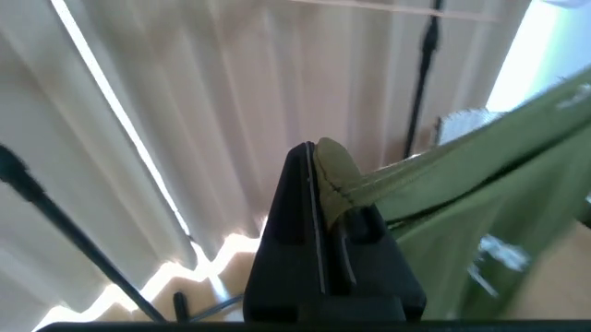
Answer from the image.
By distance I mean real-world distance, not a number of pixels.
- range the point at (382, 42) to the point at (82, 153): 86.3 cm
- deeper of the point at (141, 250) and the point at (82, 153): the point at (141, 250)
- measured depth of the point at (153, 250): 101.0 cm
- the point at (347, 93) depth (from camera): 94.2 cm
